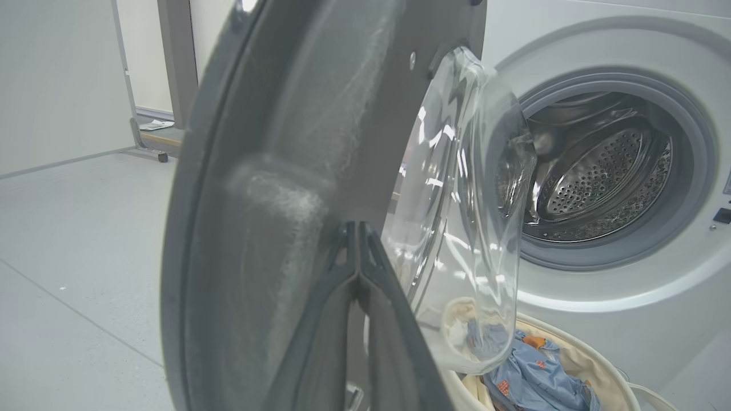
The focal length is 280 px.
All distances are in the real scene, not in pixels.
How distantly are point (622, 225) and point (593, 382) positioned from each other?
25.8 centimetres

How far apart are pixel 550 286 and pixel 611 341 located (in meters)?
0.140

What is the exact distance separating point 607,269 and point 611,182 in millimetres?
330

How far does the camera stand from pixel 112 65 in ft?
3.929

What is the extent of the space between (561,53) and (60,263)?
1204 millimetres

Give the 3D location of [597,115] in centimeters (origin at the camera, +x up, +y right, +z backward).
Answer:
(19.3, 54.4, -63.4)

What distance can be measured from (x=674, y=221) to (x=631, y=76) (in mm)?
226

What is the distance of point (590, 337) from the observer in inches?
19.01

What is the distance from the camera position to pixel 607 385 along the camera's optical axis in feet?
1.326

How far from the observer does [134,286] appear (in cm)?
69.6

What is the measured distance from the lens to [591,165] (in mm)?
670

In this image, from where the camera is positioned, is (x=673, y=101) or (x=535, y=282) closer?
(x=673, y=101)

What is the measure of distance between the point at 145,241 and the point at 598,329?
116.4cm

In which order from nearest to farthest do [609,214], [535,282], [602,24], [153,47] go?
[602,24], [535,282], [609,214], [153,47]

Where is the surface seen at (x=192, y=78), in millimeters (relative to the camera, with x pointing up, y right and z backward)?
(690, -985, -1584)

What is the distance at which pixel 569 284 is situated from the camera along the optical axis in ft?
1.582

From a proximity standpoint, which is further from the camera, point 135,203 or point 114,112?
point 114,112

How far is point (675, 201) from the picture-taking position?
39.1cm

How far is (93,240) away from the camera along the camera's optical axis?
0.827m

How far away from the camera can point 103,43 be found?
1.137 metres

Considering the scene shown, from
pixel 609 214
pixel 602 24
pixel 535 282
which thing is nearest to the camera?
pixel 602 24

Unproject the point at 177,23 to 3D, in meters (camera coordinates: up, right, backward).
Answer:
(0.920, -0.976, -1.422)

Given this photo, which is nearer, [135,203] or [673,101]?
[673,101]
